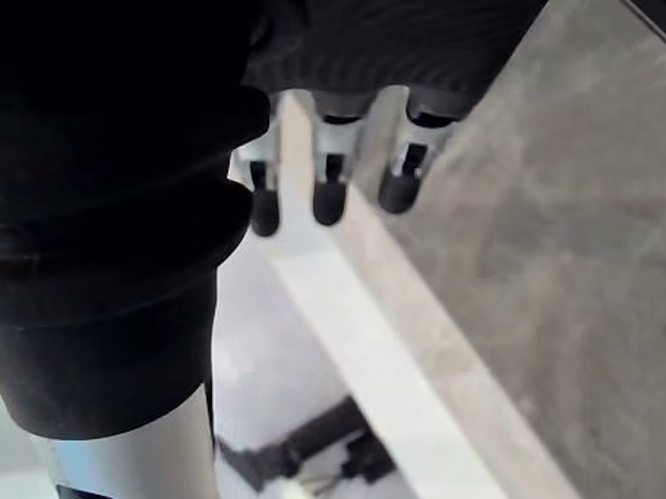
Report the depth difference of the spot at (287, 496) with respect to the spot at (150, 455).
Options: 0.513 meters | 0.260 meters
0.513 meters
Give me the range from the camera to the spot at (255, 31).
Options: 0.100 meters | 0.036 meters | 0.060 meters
0.060 meters
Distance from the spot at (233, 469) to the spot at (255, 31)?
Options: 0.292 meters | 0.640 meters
0.640 meters
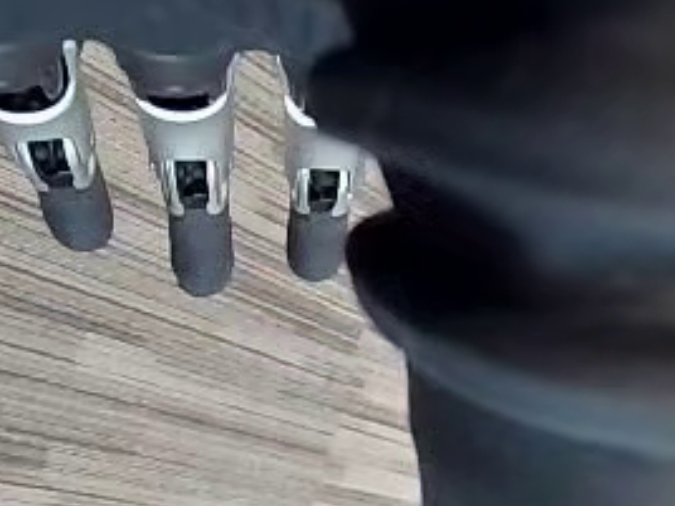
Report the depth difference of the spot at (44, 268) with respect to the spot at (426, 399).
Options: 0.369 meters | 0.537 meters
0.537 meters
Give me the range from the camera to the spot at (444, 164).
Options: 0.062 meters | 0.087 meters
0.062 meters
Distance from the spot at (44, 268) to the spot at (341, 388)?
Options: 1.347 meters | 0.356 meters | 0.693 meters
0.356 meters
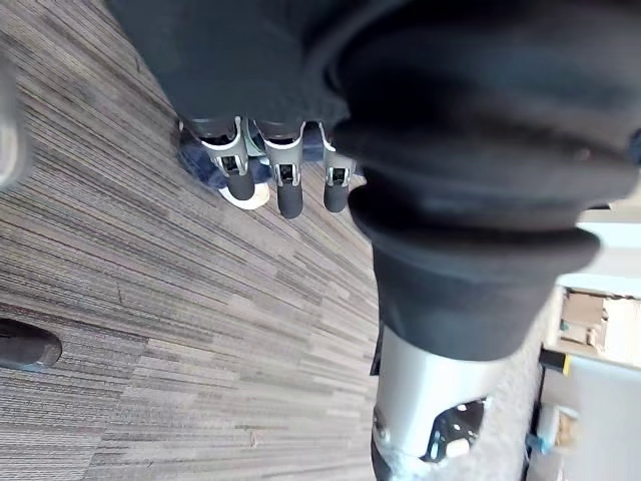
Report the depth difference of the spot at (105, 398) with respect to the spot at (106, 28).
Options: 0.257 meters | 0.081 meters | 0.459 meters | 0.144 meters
0.081 meters
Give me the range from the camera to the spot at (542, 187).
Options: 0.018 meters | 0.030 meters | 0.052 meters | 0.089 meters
0.052 meters
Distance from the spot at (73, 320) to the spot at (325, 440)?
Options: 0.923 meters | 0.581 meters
0.923 meters
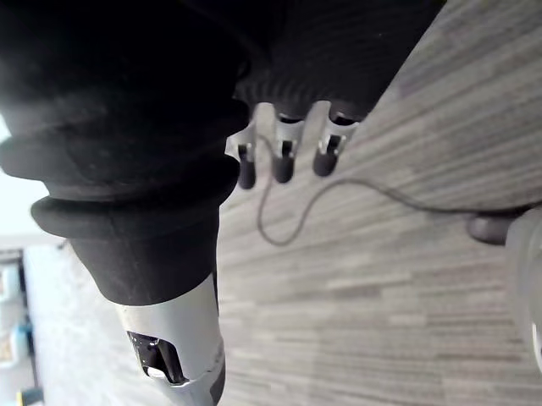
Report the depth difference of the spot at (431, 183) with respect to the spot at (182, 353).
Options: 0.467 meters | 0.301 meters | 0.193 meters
0.467 meters
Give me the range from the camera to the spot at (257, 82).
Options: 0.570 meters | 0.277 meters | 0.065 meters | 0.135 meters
0.065 meters
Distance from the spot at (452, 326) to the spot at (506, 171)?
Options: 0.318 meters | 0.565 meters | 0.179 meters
0.318 meters
